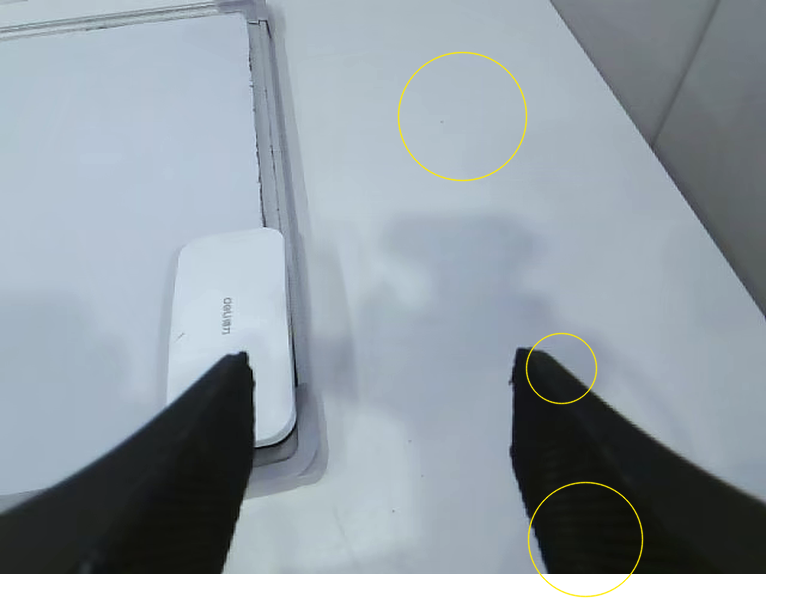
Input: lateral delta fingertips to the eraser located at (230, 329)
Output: 7.5 centimeters left
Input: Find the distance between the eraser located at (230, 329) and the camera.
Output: 30.5 centimeters
